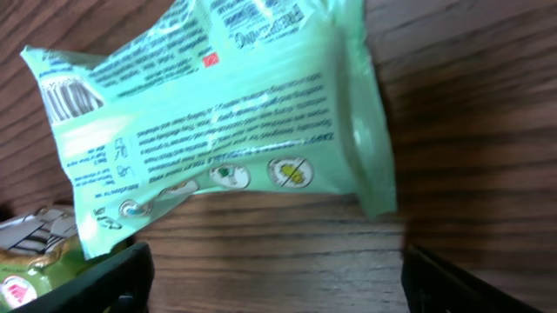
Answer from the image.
Operator: Approaching the green packet near (229, 104) to sweep it apart from the printed barcode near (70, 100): come at it from the left or right, in camera terms?
Robot: left
Operator: Counting the printed barcode and the green packet near (229, 104), how many lie further left in the image than the green packet near (229, 104): none or one?
Robot: one
